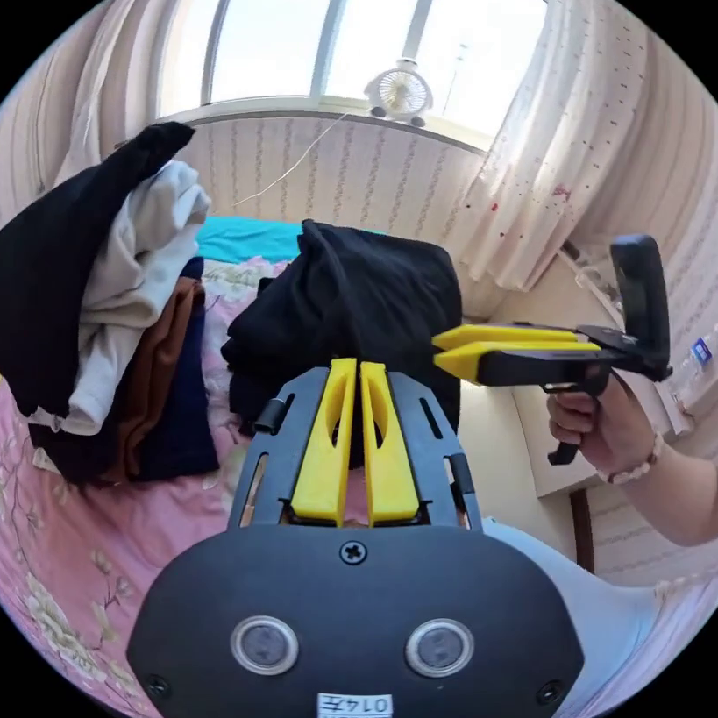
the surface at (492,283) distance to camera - 120.2 cm.
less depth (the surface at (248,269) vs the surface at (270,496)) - The surface at (270,496).
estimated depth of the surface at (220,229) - 51.7 cm.
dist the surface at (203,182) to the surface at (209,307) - 106.7 cm.
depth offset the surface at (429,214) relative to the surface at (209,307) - 63.6 cm.
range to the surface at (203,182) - 86.4 cm.
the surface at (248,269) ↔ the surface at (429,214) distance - 89.2 cm.
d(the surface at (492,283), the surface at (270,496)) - 144.1 cm.
